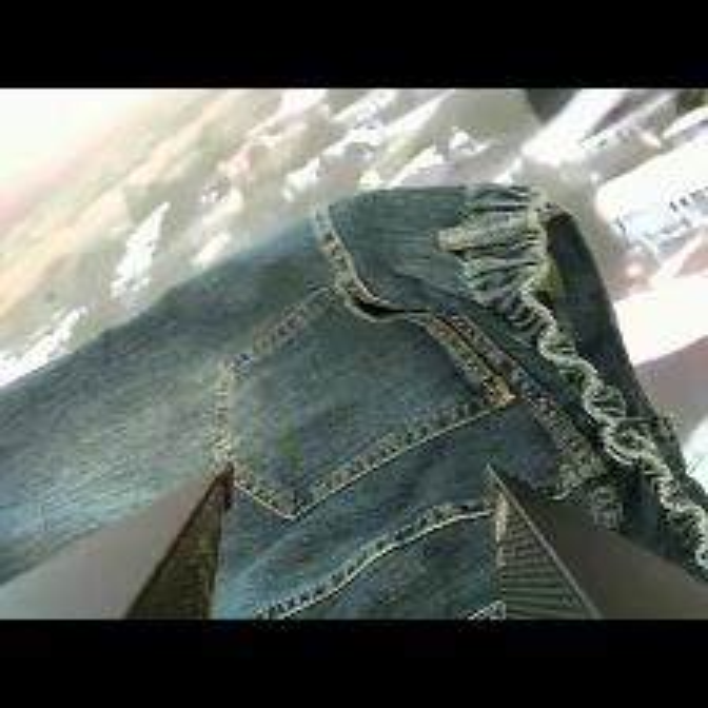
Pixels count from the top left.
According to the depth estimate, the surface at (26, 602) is ten centimetres from the camera.
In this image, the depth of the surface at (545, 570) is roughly fifteen centimetres.
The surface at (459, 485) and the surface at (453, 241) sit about twelve centimetres from each other.
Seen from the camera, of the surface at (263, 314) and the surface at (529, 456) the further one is the surface at (263, 314).
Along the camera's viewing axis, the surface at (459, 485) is thirty-seven centimetres out.
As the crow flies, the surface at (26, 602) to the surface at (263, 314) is thirty-five centimetres.
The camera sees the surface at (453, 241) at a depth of thirty-five centimetres.
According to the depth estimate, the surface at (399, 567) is thirty-seven centimetres from the camera.
